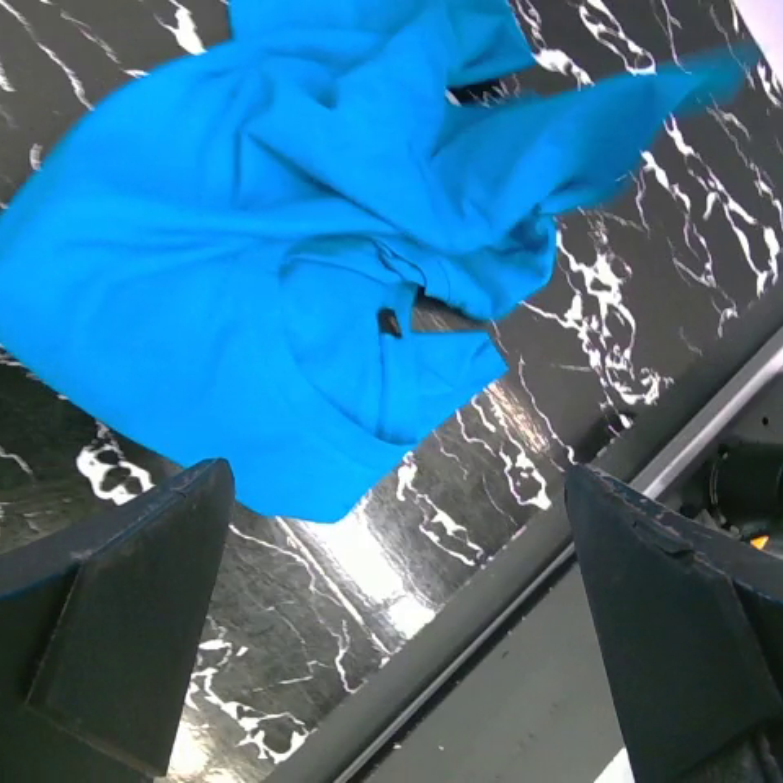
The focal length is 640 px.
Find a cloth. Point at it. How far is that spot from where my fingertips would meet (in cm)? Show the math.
Where the fingertips would meet: at (398, 480), depth: about 14.9 cm
Cloth: at (196, 268), depth: about 32.5 cm
Forward = object depth - fingertip depth = 32.5 - 14.9 = 17.6 cm
Right of the fingertips: about -10.6 cm
Down from the fingertips: about -8.5 cm
Straight-line distance = sqrt(forward^2 + right^2 + down^2) = sqrt(17.6^2 + (-10.6)^2 + (-8.5)^2) = 22.2 cm
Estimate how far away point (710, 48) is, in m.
0.484
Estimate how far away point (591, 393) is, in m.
0.434
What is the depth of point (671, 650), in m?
0.094
